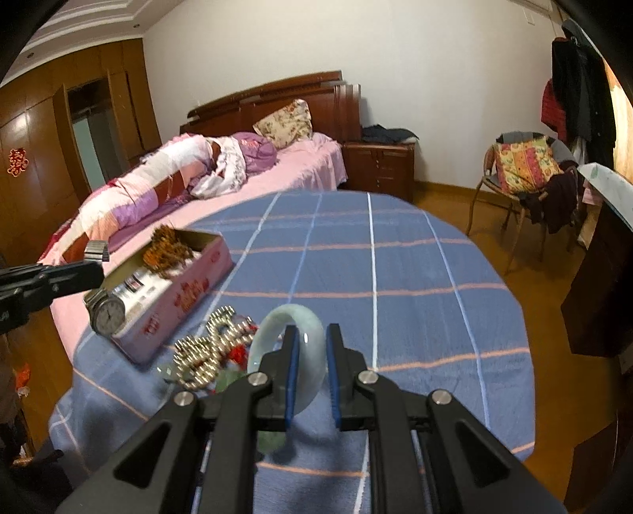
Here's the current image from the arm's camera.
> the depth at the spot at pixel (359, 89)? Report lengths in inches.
57.0 in.
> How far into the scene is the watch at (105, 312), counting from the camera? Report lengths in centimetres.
13.2 cm.
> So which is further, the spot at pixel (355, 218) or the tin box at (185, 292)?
The spot at pixel (355, 218).
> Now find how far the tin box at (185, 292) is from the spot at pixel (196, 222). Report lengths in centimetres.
25.6 cm.
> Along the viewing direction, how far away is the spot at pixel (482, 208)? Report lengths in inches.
60.8 in.
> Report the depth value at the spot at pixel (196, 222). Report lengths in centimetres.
46.4 cm.
